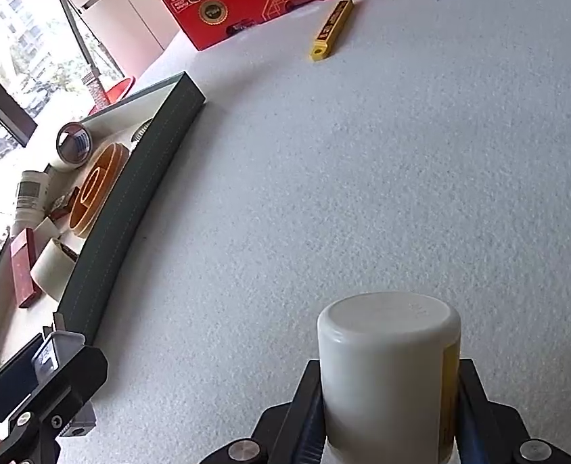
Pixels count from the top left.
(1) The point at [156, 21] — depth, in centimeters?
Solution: Roughly 144.5cm.
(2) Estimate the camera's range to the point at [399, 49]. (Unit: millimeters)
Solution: Around 282mm.
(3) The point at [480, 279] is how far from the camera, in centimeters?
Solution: 15.8cm or so.
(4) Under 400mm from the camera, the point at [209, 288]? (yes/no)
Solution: Yes.
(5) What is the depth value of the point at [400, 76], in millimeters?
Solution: Depth: 261mm.
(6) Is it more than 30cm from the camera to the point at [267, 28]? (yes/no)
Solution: Yes.
